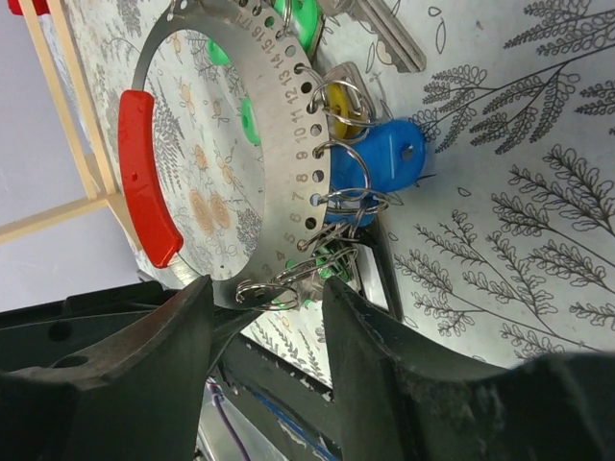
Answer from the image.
Question: Consider two statements: the red plastic grip at column 159, row 235 is to the right of the metal key at column 411, row 57, and the red plastic grip at column 159, row 235 is to the left of the metal key at column 411, row 57. Which statement holds, the first claim or the second claim?
Answer: the second claim

Question: In a mirror-image copy of this photo, is the red plastic grip at column 159, row 235 to the left or right of the metal key at column 411, row 57?
Answer: right

